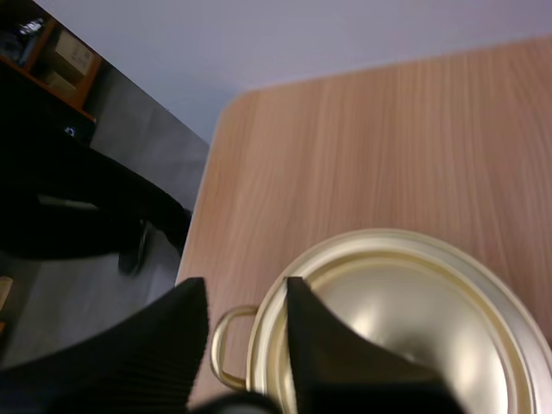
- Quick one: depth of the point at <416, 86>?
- The depth is 33.5 cm.
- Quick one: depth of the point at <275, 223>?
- The depth is 34.3 cm.
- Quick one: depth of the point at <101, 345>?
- The depth is 6.9 cm.
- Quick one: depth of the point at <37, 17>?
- The depth is 191.1 cm.
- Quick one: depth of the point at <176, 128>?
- The depth is 169.5 cm.
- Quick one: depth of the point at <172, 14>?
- The depth is 34.6 cm.
